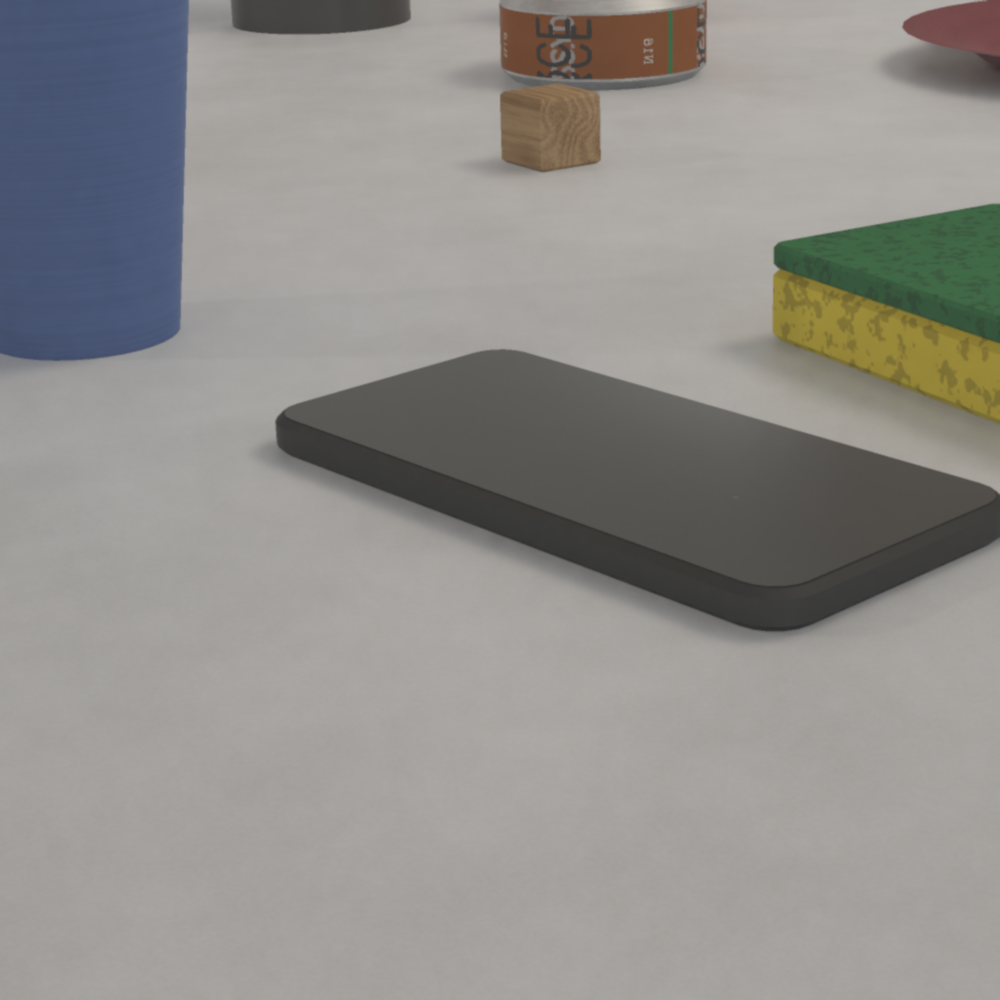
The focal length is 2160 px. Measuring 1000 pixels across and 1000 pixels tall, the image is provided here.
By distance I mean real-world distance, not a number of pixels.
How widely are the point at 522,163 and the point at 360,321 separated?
18.8 cm

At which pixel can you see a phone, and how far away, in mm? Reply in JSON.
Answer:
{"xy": [648, 485], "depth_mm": 414}

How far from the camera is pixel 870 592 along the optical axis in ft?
1.241

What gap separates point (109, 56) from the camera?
503mm

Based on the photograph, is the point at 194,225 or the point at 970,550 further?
the point at 194,225

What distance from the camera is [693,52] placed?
871 millimetres

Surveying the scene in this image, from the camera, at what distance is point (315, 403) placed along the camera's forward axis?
468 mm

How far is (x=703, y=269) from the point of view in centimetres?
59.7

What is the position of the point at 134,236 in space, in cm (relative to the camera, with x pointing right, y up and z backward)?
(-8.9, 6.4, -52.5)

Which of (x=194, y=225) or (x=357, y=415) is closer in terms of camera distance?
(x=357, y=415)

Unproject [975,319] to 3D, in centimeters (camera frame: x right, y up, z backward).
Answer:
(10.2, 3.9, -46.4)

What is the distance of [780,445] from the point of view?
434 mm

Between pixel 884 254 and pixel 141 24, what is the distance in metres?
0.183

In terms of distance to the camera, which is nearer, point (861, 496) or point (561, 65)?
point (861, 496)

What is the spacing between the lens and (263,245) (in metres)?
0.637

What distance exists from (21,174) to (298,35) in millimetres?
531

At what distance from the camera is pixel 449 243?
63.3cm

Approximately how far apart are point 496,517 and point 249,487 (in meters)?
0.060
